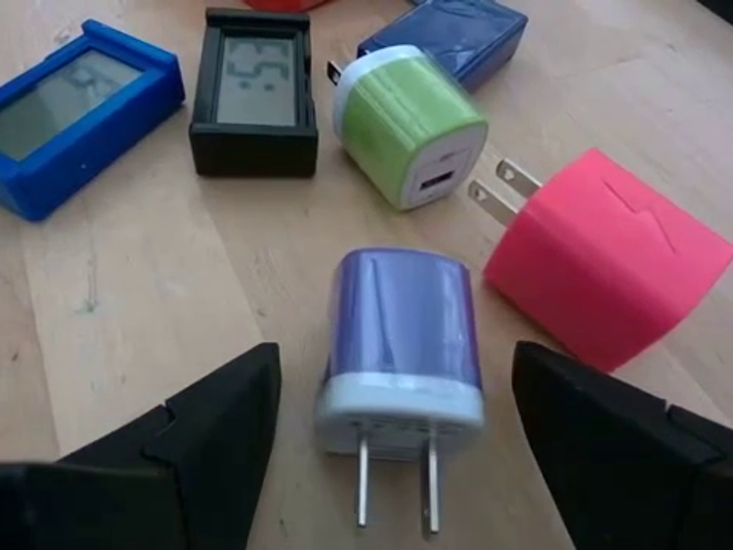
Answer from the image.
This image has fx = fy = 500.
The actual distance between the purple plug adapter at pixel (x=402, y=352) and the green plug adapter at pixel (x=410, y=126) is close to 0.063 m.
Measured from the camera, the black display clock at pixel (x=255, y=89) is 0.145 m away.
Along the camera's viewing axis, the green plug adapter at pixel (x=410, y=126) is 0.124 m out.
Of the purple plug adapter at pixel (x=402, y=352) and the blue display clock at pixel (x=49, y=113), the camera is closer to the purple plug adapter.
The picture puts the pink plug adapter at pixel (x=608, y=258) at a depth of 0.103 m.
